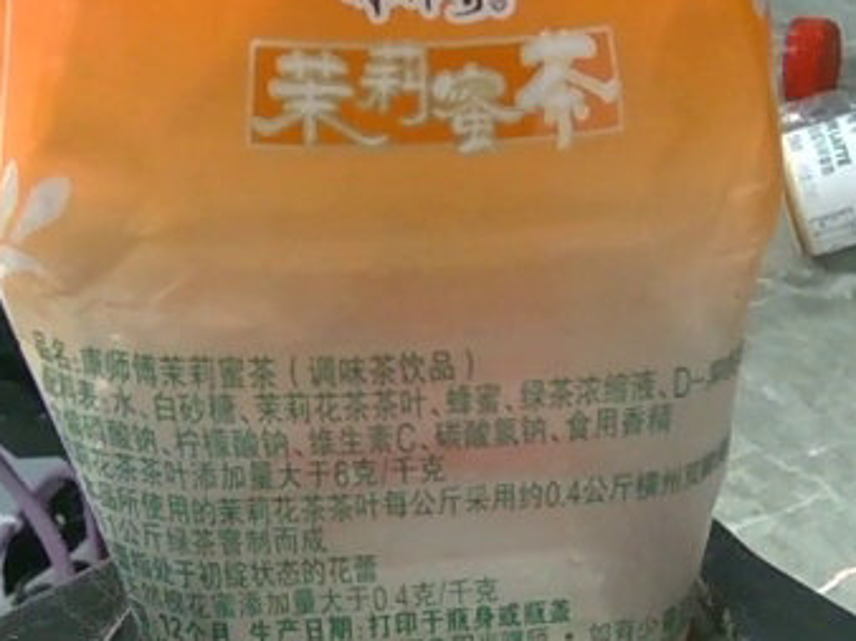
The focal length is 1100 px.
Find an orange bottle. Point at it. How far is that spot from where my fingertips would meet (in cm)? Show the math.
Where the fingertips would meet: at (461, 493), depth ≈ 14.9 cm
Orange bottle: at (368, 82), depth ≈ 7.1 cm
Ahead = object depth − fingertip depth = 7.1 − 14.9 = -7.8 cm
Right of the fingertips ≈ -0.3 cm
Down from the fingertips ≈ -3.6 cm
Distance = √(ahead² + right² + down²) = √((-7.8)² + (-0.3)² + (-3.6)²) = 8.6 cm
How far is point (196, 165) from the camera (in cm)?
7.1
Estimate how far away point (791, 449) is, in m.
0.422
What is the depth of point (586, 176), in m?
0.073
